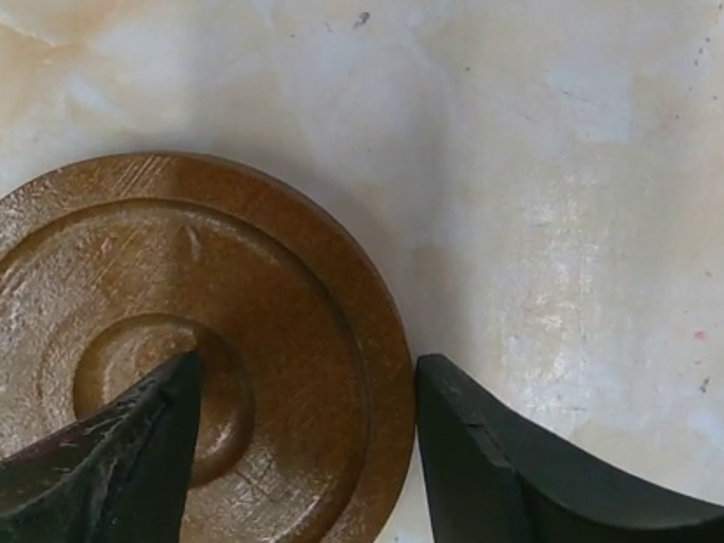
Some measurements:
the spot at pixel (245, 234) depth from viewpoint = 139 mm
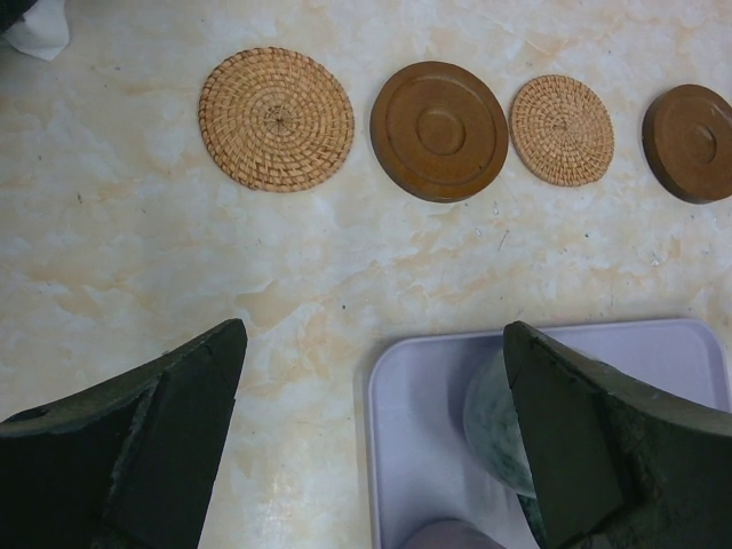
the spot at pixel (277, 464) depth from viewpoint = 286 mm
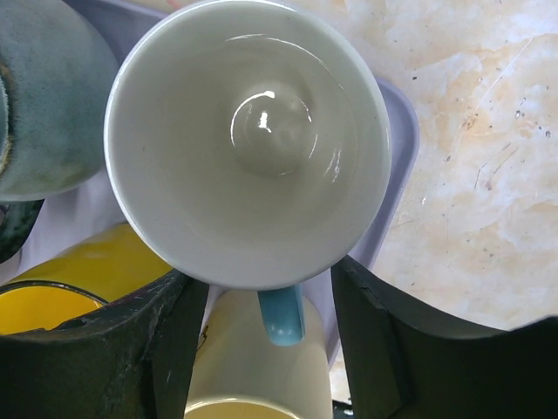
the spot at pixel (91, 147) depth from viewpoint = 151 mm
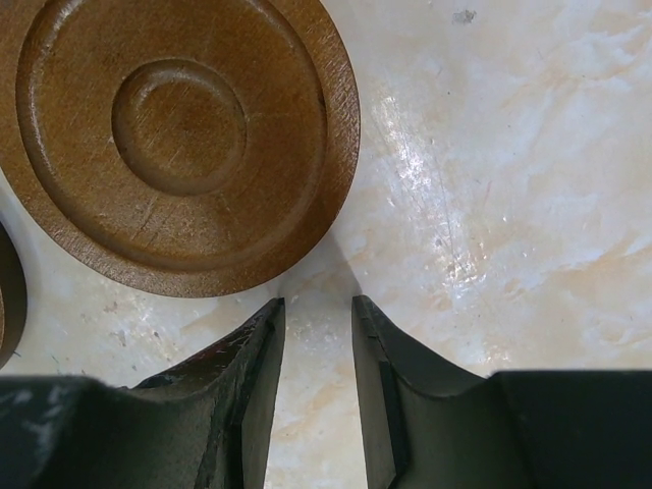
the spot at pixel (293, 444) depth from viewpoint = 172 mm
